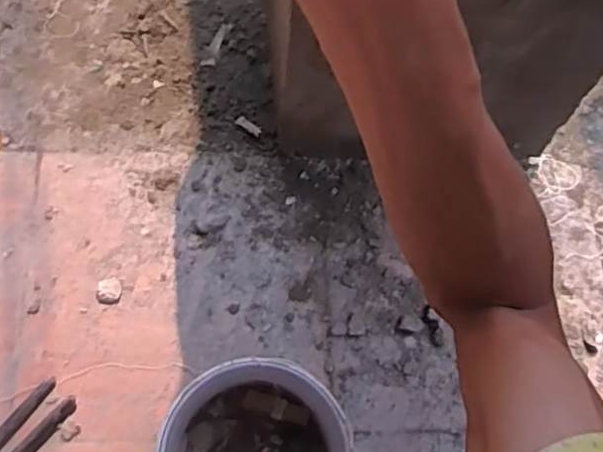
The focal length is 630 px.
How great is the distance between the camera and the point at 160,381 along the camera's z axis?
789 millimetres

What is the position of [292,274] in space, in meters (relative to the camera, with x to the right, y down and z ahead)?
(-0.013, 0.067, 0.861)

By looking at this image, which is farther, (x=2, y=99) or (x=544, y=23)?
(x=2, y=99)

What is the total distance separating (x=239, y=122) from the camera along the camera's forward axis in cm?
92.2

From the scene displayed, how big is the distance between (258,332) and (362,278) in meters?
0.16

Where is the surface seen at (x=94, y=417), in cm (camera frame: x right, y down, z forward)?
(-25.4, 23.5, 76.1)

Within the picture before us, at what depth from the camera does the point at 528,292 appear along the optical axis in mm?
365

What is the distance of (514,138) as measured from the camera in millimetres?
909

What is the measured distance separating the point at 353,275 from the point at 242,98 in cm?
30.7

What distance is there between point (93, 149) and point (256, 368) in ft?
1.50

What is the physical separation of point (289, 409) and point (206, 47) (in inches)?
21.81

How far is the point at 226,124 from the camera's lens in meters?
0.93

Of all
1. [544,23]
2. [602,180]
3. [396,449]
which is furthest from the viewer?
[602,180]

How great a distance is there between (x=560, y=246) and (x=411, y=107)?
2.385ft

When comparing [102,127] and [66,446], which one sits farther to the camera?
[102,127]

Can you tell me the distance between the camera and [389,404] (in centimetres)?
80.6

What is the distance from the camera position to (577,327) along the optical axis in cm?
86.7

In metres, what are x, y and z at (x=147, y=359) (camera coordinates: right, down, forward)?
(-0.198, 0.171, 0.799)

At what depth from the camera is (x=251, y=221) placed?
34.82 inches

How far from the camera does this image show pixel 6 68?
0.91m

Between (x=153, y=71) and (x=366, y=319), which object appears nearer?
(x=366, y=319)

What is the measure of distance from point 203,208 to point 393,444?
1.321 ft

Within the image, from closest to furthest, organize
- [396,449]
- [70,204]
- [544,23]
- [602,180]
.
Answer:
[544,23] → [396,449] → [70,204] → [602,180]
